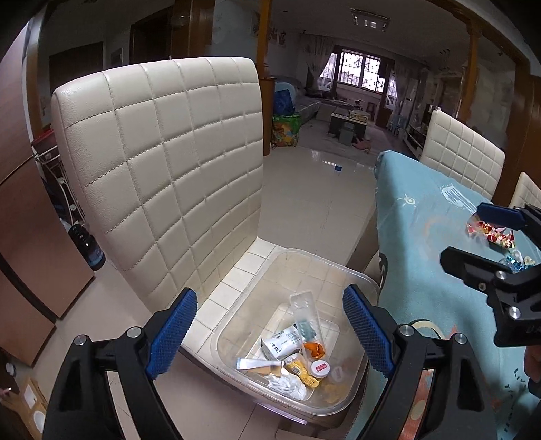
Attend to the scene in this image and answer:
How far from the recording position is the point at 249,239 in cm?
60.1

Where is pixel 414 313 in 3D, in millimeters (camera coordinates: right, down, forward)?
(148, 94, 165)

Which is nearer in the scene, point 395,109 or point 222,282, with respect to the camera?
point 222,282

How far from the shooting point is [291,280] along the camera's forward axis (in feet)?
1.434

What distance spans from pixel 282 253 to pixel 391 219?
0.212 meters

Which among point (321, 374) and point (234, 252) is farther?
point (234, 252)

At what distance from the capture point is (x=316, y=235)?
1.352m

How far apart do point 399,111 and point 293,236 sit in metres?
5.065

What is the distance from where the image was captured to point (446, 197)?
367 millimetres

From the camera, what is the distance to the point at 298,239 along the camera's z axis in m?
1.310

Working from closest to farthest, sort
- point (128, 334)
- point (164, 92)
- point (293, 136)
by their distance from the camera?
point (128, 334) → point (164, 92) → point (293, 136)

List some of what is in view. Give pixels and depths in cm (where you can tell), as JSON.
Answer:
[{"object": "white packet", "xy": [280, 343], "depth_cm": 36.2}, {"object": "clear tube", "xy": [306, 317]}, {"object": "clear plastic bin", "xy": [305, 253]}, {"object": "cream chair", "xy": [160, 162], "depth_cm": 25.0}]

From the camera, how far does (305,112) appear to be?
3253 mm

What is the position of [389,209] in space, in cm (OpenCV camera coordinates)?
(22.3, -2.2, 35.4)

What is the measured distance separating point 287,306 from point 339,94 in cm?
589.6

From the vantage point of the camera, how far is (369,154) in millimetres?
2720

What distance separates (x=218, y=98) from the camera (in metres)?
0.310

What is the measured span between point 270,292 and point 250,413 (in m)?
0.610
